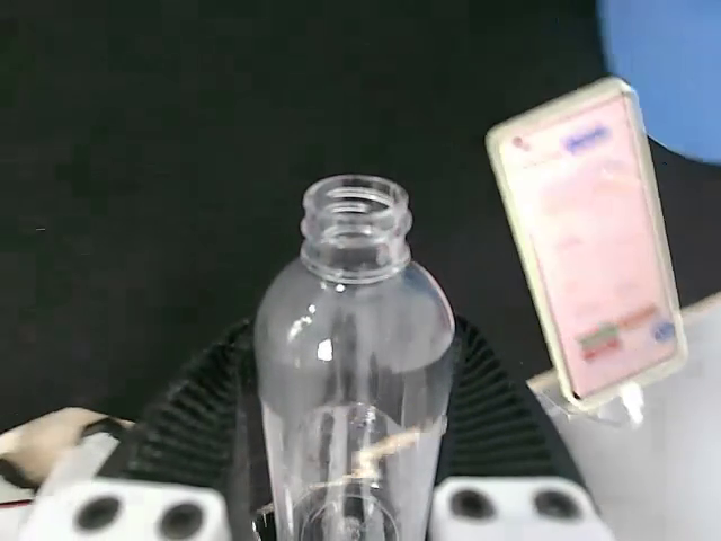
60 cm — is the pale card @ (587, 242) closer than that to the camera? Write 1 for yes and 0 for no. 1
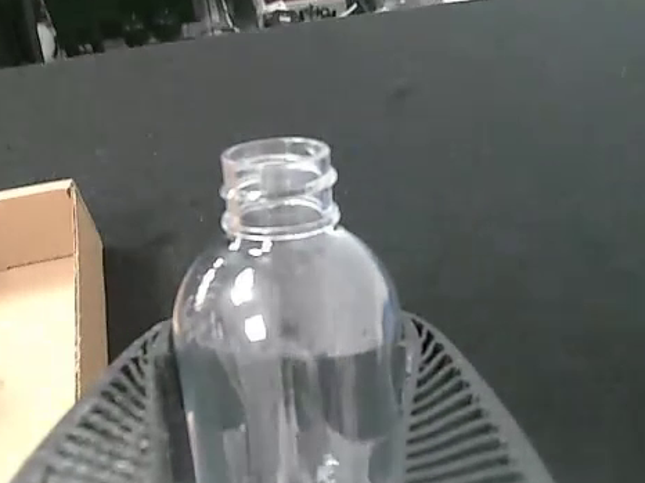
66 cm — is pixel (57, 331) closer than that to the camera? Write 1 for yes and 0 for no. 1
